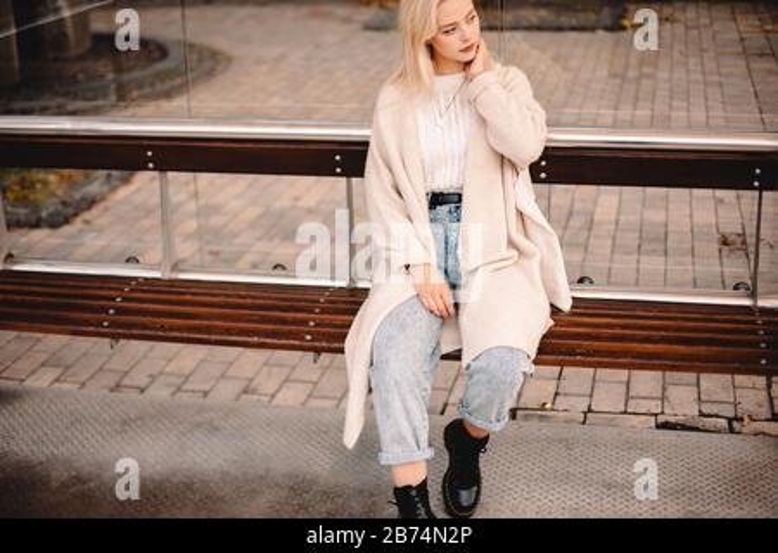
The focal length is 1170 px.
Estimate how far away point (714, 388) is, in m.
4.594
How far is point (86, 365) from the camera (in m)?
5.016
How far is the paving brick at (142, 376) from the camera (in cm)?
495.7
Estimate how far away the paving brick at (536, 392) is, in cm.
461.3
